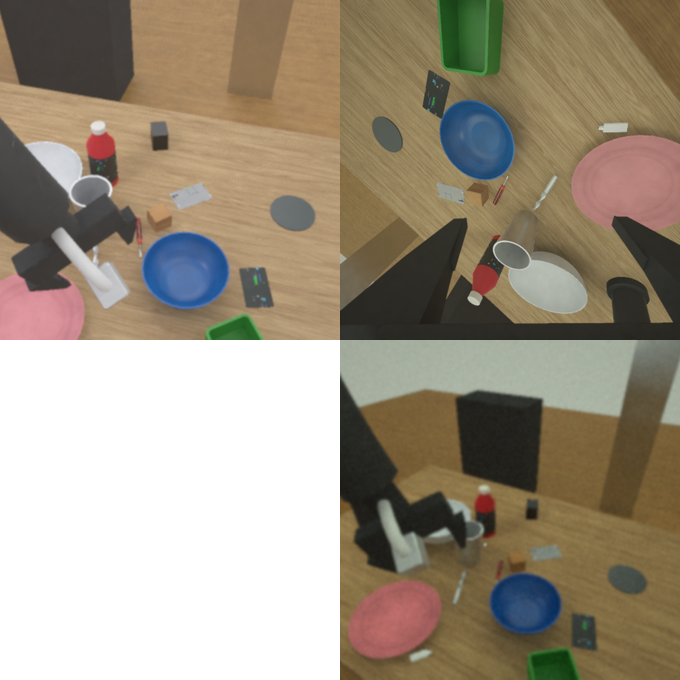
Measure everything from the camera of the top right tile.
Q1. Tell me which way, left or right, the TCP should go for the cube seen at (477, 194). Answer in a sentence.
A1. Relative to the end effector, the cube seen at (477, 194) falls on the left.

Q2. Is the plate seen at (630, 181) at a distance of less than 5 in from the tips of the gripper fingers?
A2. no

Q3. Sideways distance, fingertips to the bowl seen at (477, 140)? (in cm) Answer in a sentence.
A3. In the left-right direction, the bowl seen at (477, 140) is displaced from the claw by 9.2 cm left.

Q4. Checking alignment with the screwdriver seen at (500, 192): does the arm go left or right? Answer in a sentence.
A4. Relative to the end effector, the screwdriver seen at (500, 192) falls on the left.

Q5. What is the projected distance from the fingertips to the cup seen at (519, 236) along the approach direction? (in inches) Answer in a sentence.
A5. The approach depth from the fingertips to the cup seen at (519, 236) is about 8.0 in.

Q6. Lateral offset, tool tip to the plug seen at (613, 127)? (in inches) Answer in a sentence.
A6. With respect to the gripper tips, the lateral displacement of the plug seen at (613, 127) is 6.0 in right.

